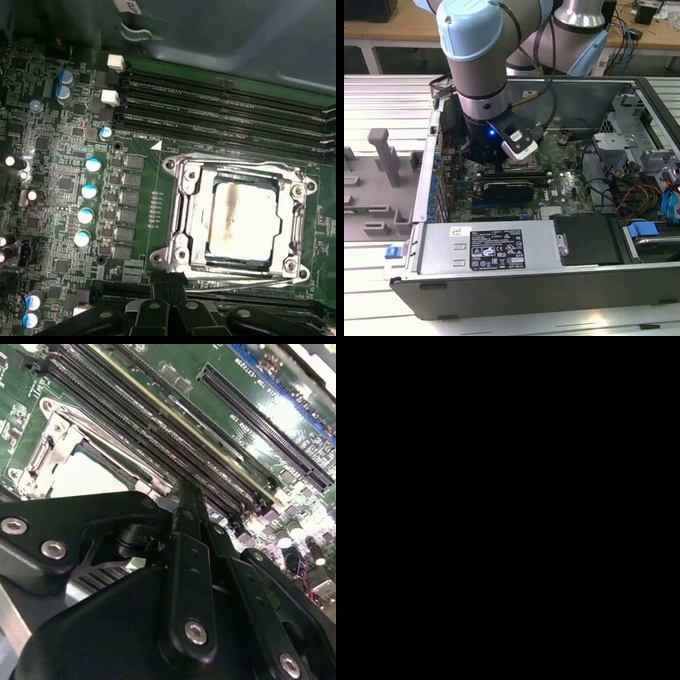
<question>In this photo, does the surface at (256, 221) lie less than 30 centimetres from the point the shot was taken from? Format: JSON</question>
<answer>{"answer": true}</answer>
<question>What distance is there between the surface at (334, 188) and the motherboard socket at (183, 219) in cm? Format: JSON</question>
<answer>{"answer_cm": 10.8}</answer>
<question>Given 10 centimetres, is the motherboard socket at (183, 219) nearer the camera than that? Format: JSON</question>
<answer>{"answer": false}</answer>
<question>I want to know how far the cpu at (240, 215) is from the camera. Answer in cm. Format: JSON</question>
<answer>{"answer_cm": 18.1}</answer>
